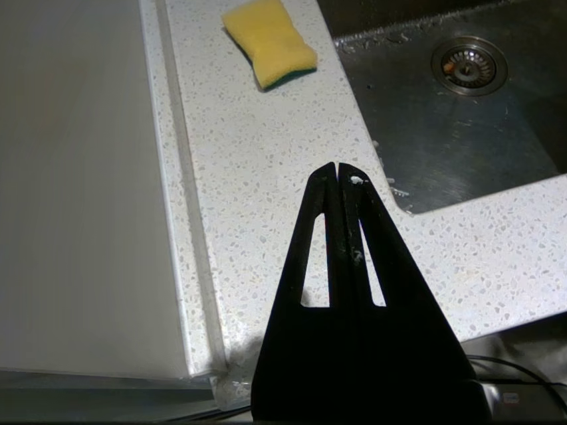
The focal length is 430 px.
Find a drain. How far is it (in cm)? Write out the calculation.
Location: (469, 64)
Endpoints: (431, 66), (506, 66)
Size in pixels = 506 − 431 = 75 px
Real size ≈ 11.7 cm
Depth = focal length × real size / size in pixels = 430 × 11.7 / 75 = 67.1 cm
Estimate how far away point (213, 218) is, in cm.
35.4
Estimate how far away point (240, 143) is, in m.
0.382
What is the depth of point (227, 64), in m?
0.419
